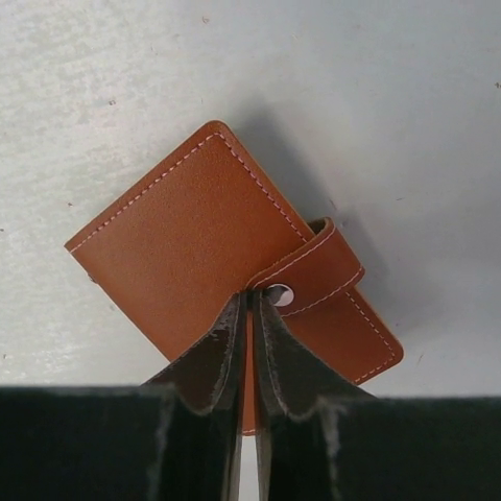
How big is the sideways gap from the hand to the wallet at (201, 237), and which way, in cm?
1.5 centimetres left
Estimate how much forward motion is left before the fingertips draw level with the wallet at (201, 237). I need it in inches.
~0.5 inches
